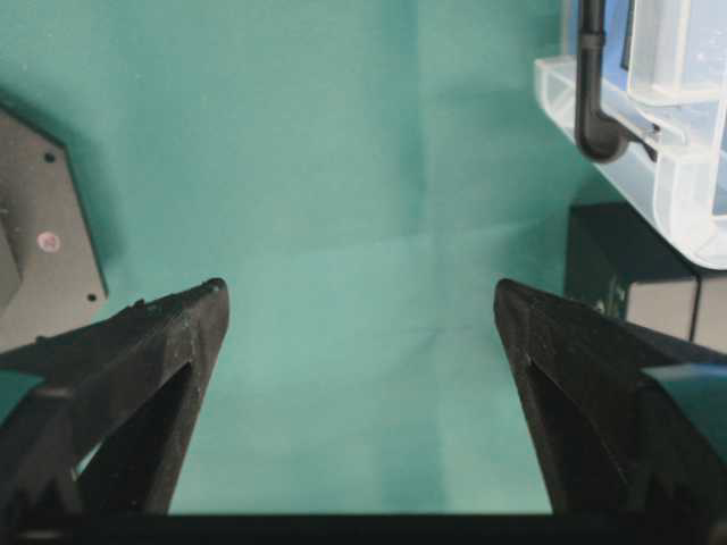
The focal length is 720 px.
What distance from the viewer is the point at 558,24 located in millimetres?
354

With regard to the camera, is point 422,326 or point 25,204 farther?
point 422,326

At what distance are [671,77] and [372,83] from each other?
17.6 cm

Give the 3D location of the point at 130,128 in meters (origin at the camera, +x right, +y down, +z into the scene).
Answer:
(-0.111, -0.069, 0.362)

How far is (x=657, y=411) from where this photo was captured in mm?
99

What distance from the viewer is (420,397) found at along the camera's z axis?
45.9 cm

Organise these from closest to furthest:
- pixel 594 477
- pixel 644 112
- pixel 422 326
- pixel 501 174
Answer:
pixel 594 477
pixel 644 112
pixel 501 174
pixel 422 326

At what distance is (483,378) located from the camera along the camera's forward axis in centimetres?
45.4

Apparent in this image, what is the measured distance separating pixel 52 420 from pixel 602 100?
0.242 m

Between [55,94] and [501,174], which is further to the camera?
[501,174]

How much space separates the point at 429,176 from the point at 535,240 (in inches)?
2.94

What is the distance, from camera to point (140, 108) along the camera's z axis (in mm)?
358

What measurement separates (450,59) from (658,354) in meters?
0.273

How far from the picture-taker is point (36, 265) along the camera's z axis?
377 mm

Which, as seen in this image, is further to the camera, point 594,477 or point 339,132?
point 339,132

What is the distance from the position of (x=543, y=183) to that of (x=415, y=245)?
7.8 centimetres

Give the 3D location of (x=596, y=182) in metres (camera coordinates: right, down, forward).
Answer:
(0.135, -0.047, 0.398)

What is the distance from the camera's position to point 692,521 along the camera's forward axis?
0.088 m

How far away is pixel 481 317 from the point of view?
433mm

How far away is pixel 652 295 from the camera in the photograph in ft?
1.086

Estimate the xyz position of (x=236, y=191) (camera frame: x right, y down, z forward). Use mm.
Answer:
(-61, -40, 382)

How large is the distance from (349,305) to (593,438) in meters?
0.295

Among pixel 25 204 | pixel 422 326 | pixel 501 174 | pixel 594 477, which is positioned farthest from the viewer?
pixel 422 326
